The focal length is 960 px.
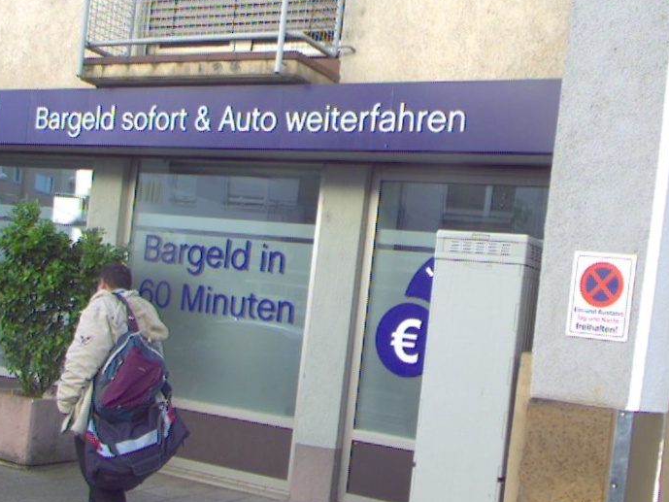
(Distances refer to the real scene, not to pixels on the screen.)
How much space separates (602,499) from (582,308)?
90 centimetres

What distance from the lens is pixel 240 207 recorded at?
394 inches

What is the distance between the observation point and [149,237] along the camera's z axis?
7.94 meters

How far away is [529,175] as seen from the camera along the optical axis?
637 cm

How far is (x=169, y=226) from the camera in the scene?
325 inches

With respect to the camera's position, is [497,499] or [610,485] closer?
[610,485]

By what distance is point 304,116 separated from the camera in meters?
6.69

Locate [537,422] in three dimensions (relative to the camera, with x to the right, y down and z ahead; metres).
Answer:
(1.00, 0.82, 4.66)

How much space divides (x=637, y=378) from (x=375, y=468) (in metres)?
2.62

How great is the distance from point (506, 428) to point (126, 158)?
4.33 meters

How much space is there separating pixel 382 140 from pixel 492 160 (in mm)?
728

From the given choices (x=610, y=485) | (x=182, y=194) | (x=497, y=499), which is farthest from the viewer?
(x=182, y=194)

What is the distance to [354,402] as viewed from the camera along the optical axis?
6832 millimetres

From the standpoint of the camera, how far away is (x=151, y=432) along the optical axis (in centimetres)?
474

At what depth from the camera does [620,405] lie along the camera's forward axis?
4.50 meters

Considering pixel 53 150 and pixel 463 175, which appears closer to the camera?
pixel 463 175

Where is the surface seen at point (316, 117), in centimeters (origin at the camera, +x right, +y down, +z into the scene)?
(-12, -86, 663)

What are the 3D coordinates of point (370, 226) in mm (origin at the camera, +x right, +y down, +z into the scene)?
(264, -156, 6946)

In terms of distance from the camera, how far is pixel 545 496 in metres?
4.56

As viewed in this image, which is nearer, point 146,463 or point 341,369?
point 146,463

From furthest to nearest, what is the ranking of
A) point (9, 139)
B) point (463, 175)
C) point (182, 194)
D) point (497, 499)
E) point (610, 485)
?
point (182, 194)
point (9, 139)
point (463, 175)
point (497, 499)
point (610, 485)

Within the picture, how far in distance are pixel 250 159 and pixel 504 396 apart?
3202 mm

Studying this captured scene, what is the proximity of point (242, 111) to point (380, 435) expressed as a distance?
242cm
